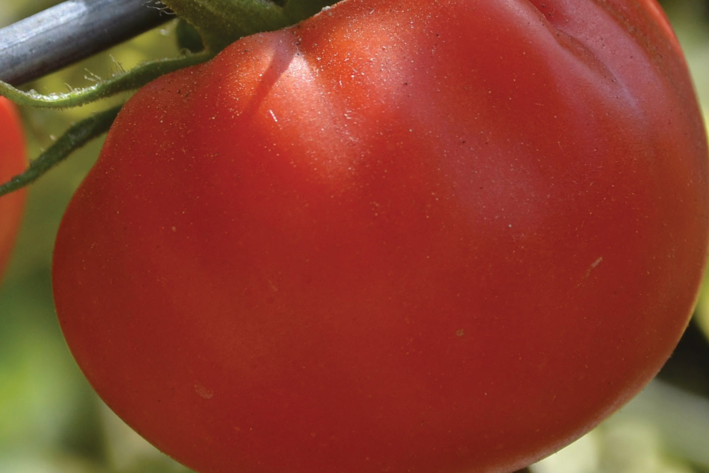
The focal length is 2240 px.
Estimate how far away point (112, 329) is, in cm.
22.5
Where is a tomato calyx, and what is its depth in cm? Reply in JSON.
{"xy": [220, 5], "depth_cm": 22.1}
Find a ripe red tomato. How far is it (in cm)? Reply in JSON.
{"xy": [397, 220], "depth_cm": 21.4}
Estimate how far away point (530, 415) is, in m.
0.22
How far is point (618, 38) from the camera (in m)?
0.23
